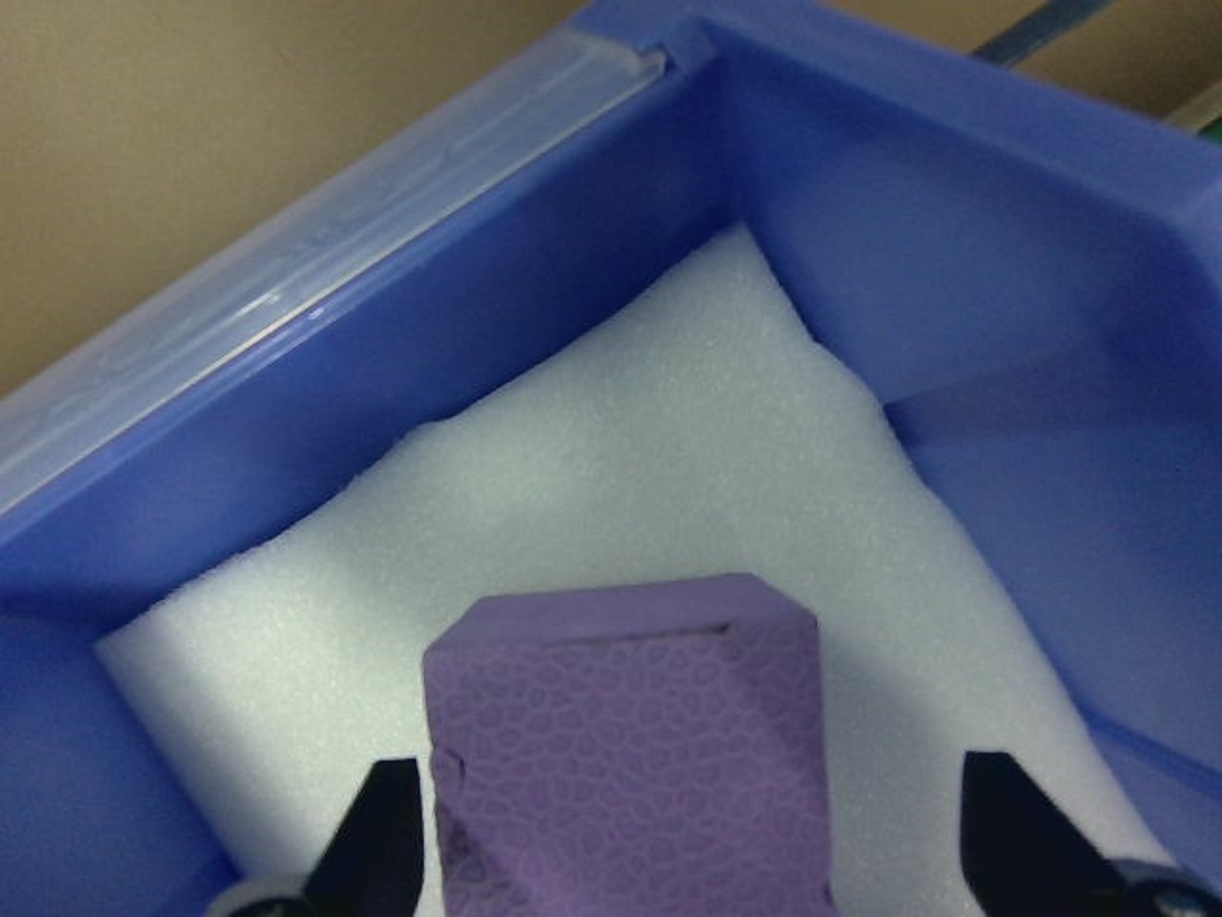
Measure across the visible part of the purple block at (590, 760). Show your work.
Real size: about 6.3 cm
Opposite edges: (431, 772), (823, 743)
Size in pixels = sqrt((823 - 431)^2 + (772 - 743)^2) = 393 px
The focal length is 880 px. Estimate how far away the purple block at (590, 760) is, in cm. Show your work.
Depth = focal length * real size / size in pixels = 880 * 6.3 / 393 = 14.1 cm
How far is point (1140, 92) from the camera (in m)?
0.225
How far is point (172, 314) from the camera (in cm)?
16.8
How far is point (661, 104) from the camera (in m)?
0.159
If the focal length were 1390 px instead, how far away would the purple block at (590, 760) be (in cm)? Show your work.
Depth = focal length * real size / size in pixels = 1390 * 6.3 / 393 = 22.3 cm
